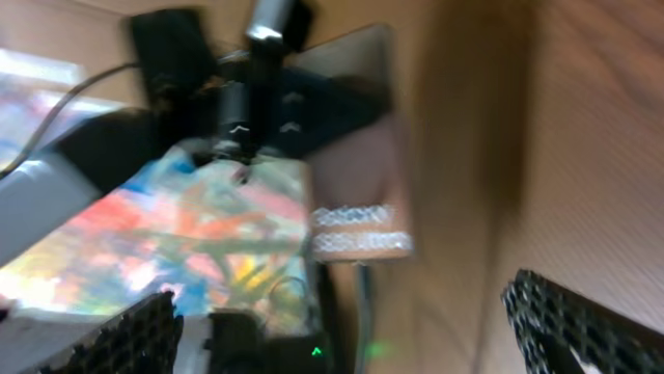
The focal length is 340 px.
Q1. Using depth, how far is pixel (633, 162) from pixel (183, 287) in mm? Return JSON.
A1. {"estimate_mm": 1365}

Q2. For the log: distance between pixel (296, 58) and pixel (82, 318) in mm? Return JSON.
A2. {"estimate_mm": 344}

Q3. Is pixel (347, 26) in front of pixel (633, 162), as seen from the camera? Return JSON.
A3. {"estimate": false}

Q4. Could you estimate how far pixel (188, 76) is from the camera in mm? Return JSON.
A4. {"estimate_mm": 281}

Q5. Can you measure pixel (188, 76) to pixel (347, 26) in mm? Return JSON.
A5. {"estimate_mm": 406}

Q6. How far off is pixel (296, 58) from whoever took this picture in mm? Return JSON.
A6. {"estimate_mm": 263}

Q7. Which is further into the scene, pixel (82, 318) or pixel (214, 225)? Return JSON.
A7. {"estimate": "pixel (214, 225)"}

